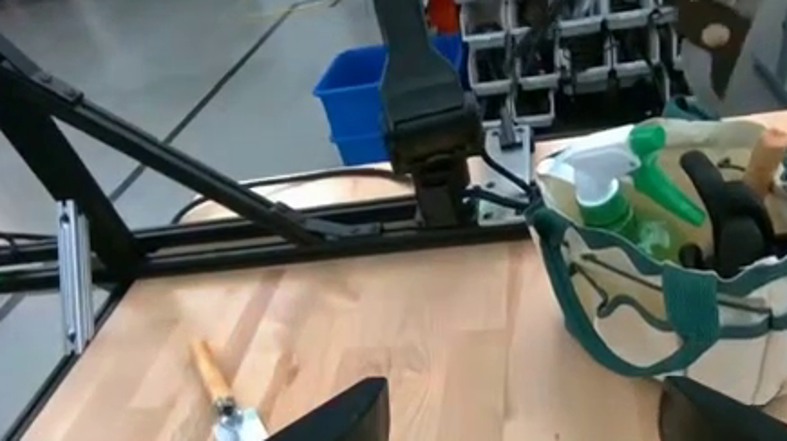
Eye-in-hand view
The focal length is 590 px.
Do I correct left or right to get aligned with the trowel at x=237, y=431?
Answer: left
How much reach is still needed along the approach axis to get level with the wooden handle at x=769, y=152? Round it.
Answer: 23 cm
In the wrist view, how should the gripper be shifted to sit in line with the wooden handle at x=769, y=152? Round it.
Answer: right 16 cm; up 2 cm
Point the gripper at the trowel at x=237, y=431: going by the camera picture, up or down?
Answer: down
